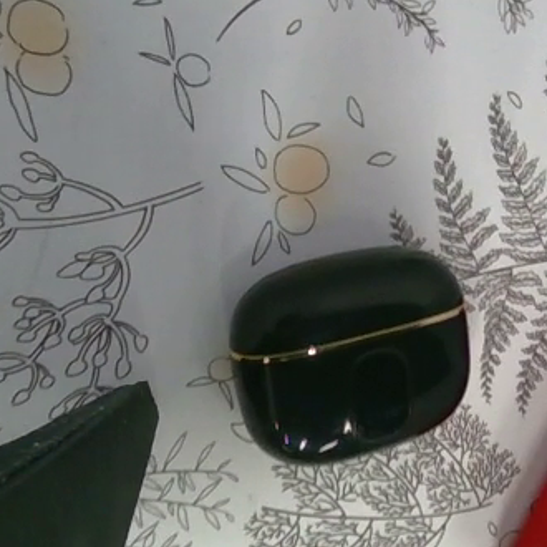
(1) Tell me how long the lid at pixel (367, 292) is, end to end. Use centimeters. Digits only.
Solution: 4.8
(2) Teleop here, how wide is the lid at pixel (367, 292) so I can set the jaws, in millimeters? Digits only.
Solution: 17
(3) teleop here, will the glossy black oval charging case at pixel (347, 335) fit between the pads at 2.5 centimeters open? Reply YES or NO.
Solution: NO
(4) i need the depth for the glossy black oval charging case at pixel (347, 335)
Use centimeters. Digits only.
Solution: 14.4
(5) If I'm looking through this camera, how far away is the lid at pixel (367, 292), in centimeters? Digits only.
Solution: 14.6
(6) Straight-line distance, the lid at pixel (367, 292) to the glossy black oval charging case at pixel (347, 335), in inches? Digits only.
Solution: 0.4
